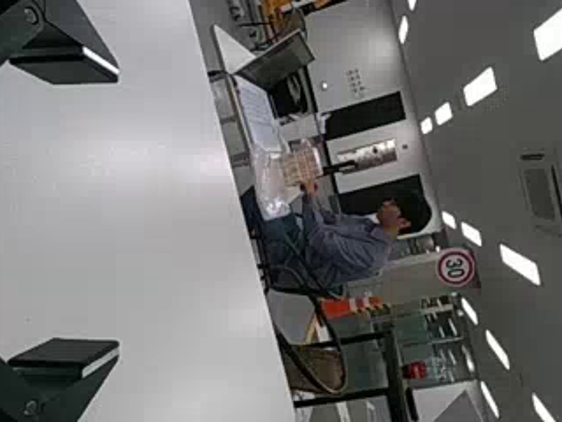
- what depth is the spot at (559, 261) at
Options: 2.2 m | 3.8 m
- 3.8 m
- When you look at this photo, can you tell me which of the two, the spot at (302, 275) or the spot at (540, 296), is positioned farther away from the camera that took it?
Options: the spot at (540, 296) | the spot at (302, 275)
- the spot at (540, 296)
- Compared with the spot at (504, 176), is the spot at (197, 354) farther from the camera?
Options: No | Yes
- No
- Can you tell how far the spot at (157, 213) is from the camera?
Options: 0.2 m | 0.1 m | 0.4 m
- 0.4 m
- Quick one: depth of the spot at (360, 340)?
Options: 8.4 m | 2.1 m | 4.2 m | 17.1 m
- 2.1 m
